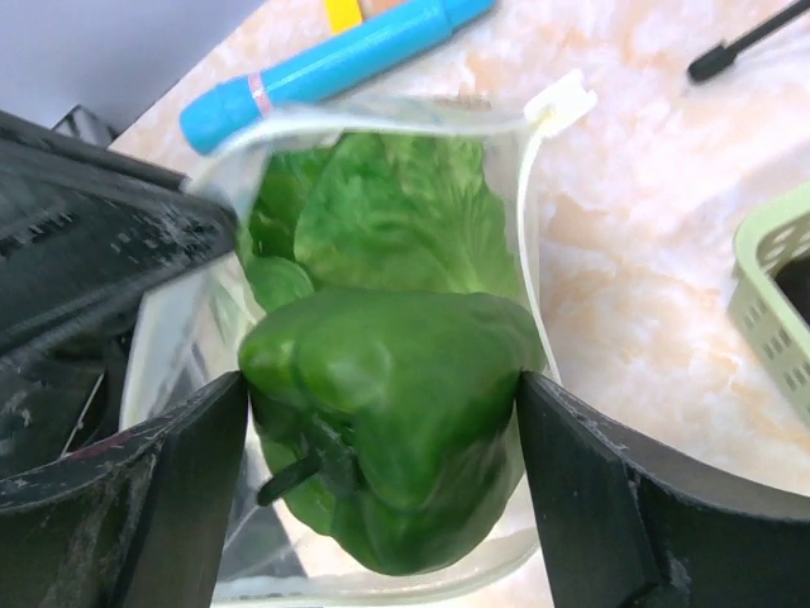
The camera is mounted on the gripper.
The forward offset of the pale green cabbage at pixel (392, 215) from the gripper's fingertips along the gripper's pointing direction is 7 cm.
I need to move sideways to line up with the blue pen at pixel (329, 62), and the move is 4 cm to the left.
The gap from the gripper tips to the green pepper at pixel (392, 394) is around 3 cm.
Measured along the approach axis, the fingertips are short of the blue pen at pixel (329, 62) by 28 cm.
